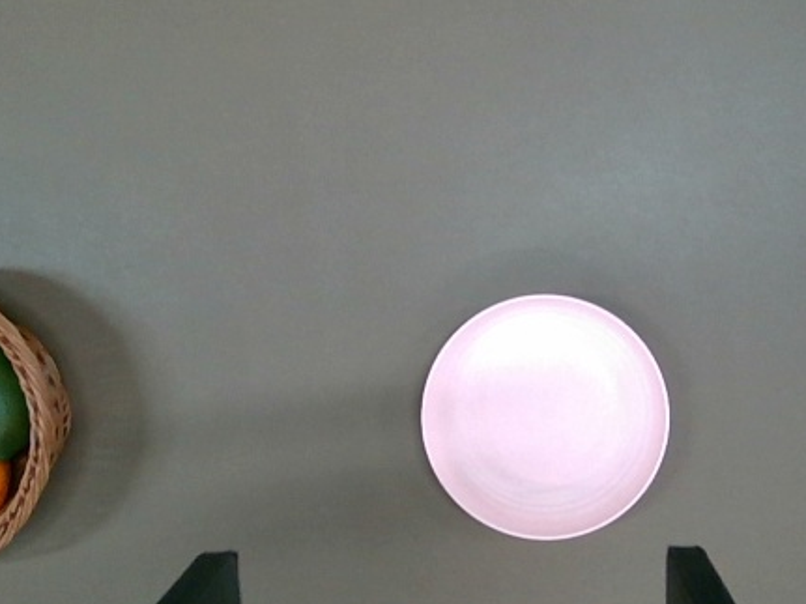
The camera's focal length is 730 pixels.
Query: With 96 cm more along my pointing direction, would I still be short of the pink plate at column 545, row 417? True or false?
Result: false
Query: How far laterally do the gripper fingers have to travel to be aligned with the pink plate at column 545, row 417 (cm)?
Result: 5.0 right
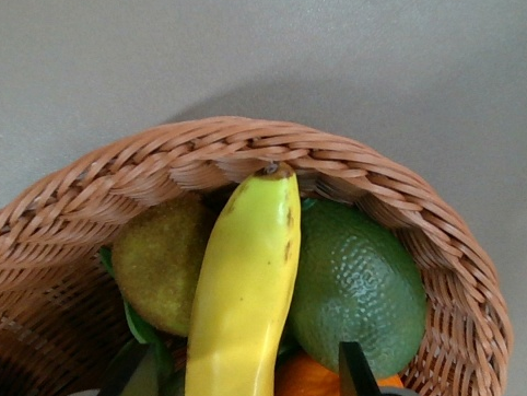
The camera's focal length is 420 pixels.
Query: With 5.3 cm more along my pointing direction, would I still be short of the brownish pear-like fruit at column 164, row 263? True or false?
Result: false
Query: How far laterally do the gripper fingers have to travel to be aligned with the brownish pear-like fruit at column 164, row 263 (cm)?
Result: 3.7 left
